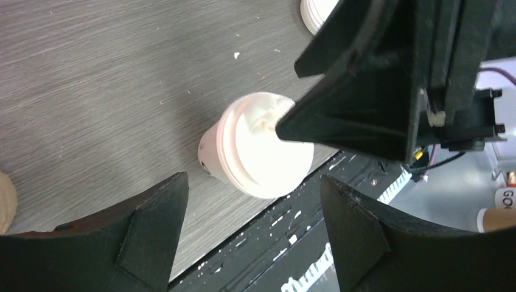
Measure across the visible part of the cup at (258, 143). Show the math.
True size ≈ 8.6 cm
Endpoints: (223, 112), (301, 181)
Size in the image = √((301 − 223)² + (181 − 112)²) = 104 px
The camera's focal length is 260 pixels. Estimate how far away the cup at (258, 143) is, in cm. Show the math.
Depth = focal length × true size / size in the image = 260 × 8.6 / 104 = 21.5 cm
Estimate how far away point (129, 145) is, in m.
0.274
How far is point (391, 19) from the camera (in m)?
0.096
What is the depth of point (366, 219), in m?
0.086
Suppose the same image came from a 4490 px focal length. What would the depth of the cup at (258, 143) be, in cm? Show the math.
Depth = focal length × true size / size in the image = 4490 × 8.6 / 104 = 371.3 cm
